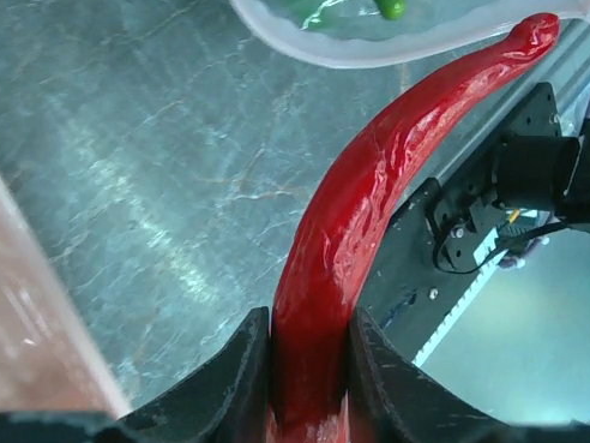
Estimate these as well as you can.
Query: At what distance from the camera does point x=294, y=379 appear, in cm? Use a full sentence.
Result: The camera sees point x=294, y=379 at a depth of 11.9 centimeters.
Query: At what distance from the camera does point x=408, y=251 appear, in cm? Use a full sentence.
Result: The camera sees point x=408, y=251 at a depth of 40.3 centimeters.
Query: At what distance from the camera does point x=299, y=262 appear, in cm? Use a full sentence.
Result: The camera sees point x=299, y=262 at a depth of 12.1 centimeters.
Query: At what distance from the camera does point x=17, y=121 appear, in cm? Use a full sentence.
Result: The camera sees point x=17, y=121 at a depth of 23.4 centimeters.
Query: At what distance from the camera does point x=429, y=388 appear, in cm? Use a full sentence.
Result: The camera sees point x=429, y=388 at a depth of 8.3 centimeters.
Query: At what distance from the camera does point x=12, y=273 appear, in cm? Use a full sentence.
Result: The camera sees point x=12, y=273 at a depth of 24.0 centimeters.
